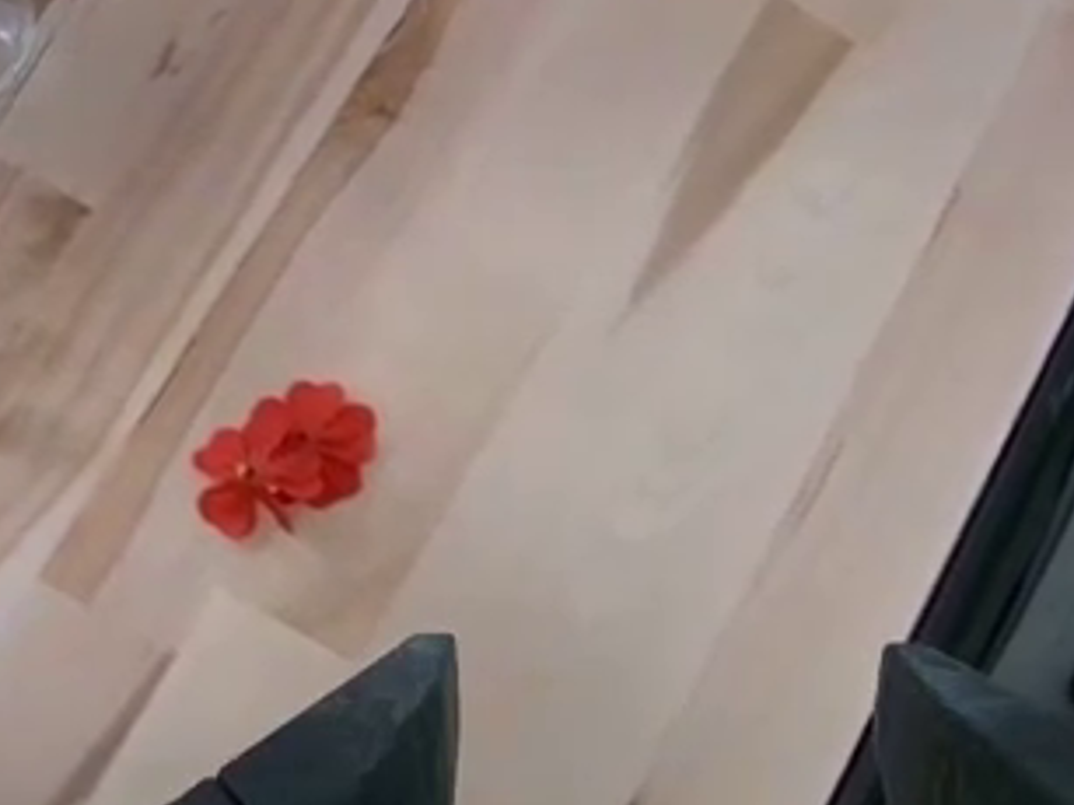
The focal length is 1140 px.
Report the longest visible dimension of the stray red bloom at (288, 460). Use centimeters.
Roughly 5.4 cm

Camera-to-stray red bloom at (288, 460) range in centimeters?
Roughly 31.6 cm

